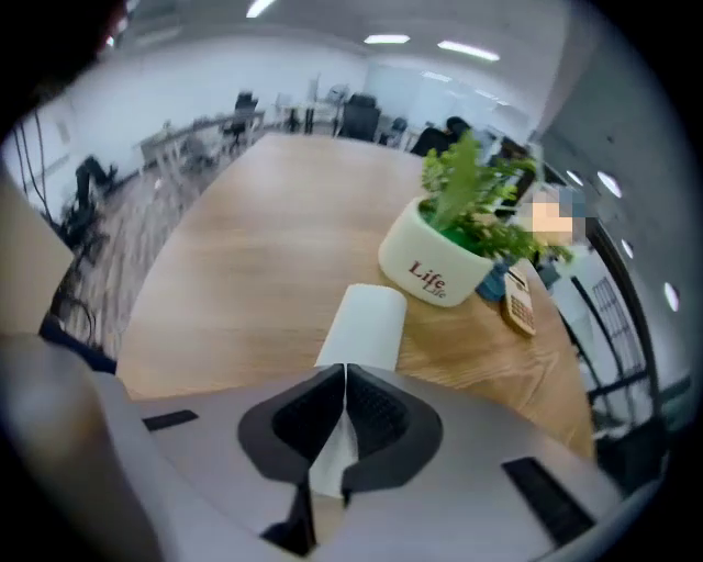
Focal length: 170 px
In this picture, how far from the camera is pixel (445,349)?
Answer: 152 mm
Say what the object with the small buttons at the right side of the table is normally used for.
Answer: Doing arithmetic
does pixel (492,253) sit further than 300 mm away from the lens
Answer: No
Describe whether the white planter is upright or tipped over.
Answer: The planter is upright.
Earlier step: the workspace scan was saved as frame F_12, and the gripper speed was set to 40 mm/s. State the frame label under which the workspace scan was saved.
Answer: F_12
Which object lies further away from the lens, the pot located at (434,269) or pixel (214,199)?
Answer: Pixel (214,199)
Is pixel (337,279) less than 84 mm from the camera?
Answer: No
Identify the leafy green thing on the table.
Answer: It is a small potted plant, possibly artificial.
